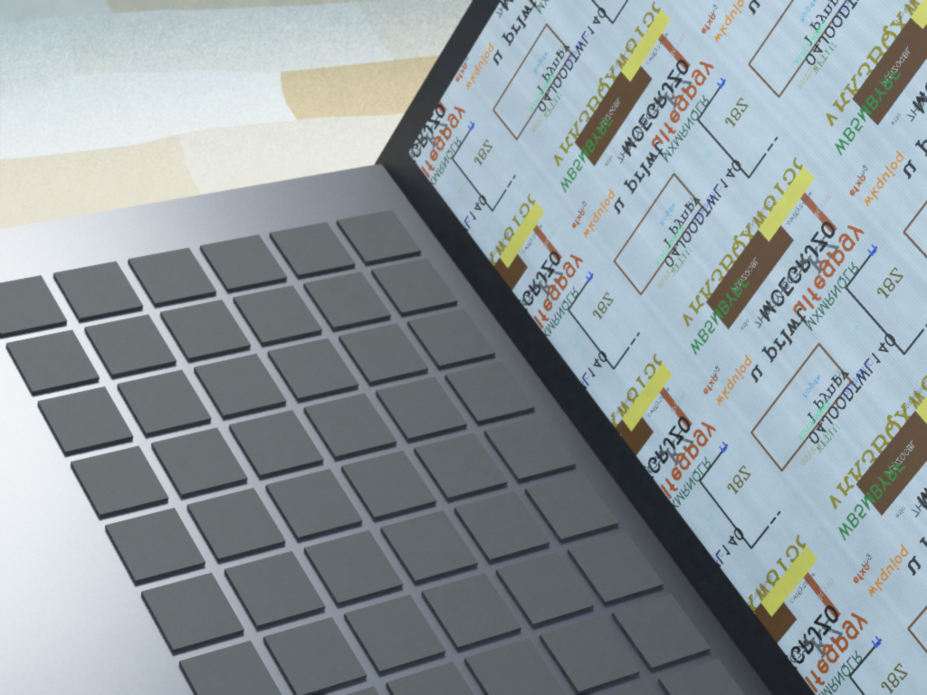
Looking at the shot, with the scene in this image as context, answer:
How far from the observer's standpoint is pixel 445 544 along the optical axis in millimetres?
481

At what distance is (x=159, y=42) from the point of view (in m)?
0.610

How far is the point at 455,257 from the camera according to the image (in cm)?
55.2

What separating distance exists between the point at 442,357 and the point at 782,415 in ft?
0.297

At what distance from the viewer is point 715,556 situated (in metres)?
0.485

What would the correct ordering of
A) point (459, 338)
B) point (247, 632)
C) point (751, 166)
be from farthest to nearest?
point (459, 338)
point (751, 166)
point (247, 632)

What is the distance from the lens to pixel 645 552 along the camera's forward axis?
0.494m

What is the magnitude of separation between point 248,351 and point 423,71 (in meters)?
0.147

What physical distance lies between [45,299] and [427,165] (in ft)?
0.356

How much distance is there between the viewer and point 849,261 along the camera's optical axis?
0.462 meters

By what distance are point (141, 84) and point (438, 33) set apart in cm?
9.7

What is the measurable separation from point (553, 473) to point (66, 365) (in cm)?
11.3

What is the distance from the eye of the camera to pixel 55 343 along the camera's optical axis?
0.497 metres

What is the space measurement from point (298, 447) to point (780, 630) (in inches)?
4.48

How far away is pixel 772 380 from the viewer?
1.560ft

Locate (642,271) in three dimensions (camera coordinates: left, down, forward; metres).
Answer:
(-0.041, -0.018, 0.505)

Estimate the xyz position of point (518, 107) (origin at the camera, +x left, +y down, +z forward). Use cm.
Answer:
(-1.3, -5.9, 53.7)

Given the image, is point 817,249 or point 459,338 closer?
point 817,249

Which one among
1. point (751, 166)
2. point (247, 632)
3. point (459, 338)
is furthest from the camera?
point (459, 338)

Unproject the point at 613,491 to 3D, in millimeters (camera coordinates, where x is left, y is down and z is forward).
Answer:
(-35, 33, 506)

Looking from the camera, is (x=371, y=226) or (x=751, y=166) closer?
(x=751, y=166)

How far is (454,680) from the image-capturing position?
1.489 feet
